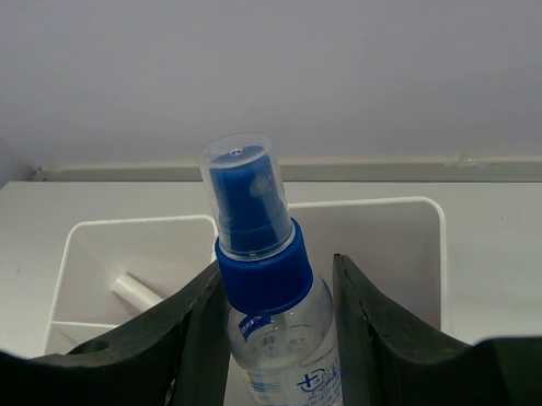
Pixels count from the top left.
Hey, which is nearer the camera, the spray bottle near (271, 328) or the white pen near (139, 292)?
The spray bottle
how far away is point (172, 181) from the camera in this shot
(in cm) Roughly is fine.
Roughly 50 centimetres
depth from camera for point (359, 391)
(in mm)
Roughly 79 millimetres
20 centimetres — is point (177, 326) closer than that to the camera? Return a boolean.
True
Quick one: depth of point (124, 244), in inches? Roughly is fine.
Roughly 9 inches
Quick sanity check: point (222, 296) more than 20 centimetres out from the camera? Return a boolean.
False
